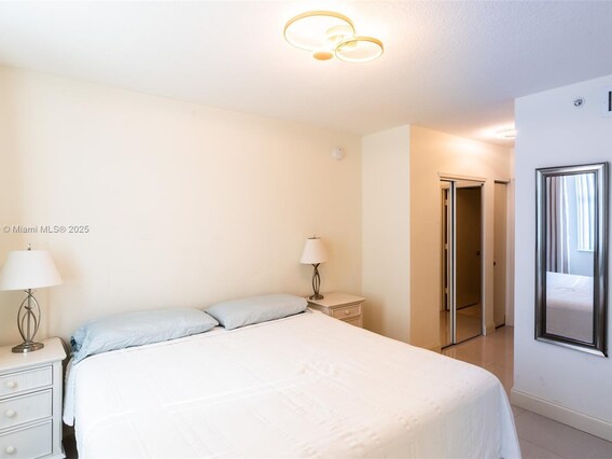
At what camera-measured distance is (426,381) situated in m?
1.82

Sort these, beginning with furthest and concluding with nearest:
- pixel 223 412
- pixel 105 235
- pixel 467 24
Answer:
pixel 105 235, pixel 467 24, pixel 223 412

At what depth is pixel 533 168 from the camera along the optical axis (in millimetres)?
2864

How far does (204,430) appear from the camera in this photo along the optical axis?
55.4 inches

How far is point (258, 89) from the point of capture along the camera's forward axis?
2.69m

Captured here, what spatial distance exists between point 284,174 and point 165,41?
180 cm

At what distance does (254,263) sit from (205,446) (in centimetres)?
213

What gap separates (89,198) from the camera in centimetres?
251

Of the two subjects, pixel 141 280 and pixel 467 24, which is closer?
pixel 467 24

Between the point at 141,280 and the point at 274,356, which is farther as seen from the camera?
the point at 141,280

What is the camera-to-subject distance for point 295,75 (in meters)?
2.44

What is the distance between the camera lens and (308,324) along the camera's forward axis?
284 centimetres

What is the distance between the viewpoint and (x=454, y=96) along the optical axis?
289 cm

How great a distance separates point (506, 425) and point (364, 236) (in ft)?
8.49

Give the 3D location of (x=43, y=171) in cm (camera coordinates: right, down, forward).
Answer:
(-183, -40, 235)

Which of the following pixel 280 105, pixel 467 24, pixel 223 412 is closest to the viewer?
pixel 223 412

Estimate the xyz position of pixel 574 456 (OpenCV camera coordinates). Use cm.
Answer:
(176, 149, 232)

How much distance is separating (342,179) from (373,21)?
92.0 inches

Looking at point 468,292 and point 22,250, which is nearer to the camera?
point 22,250

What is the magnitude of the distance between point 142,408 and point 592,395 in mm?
3045

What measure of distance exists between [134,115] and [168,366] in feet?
6.28

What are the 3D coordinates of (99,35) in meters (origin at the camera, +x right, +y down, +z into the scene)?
(-1.14, -1.08, 1.87)

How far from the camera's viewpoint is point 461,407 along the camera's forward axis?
1675 millimetres
